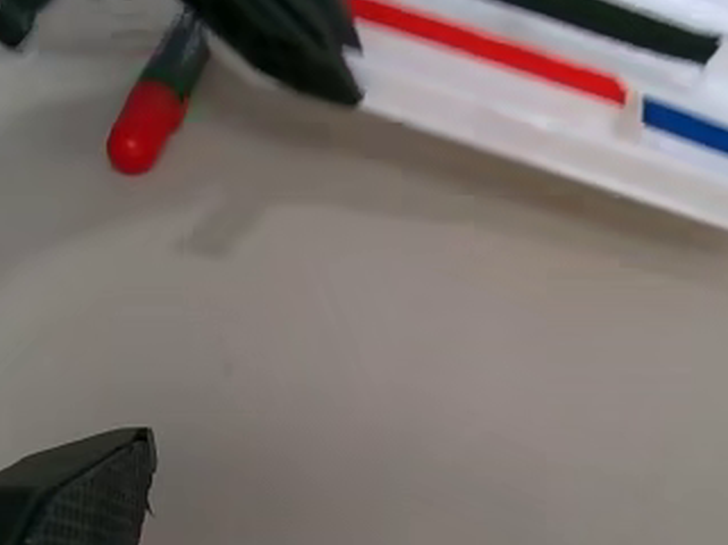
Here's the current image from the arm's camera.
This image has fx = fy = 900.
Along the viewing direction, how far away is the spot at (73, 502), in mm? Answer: 77 mm
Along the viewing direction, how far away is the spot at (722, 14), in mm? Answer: 339 mm
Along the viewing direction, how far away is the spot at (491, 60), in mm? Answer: 356 mm
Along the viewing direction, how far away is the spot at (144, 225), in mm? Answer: 282 mm
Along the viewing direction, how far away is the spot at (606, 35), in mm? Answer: 370 mm
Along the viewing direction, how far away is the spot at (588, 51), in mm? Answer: 369 mm
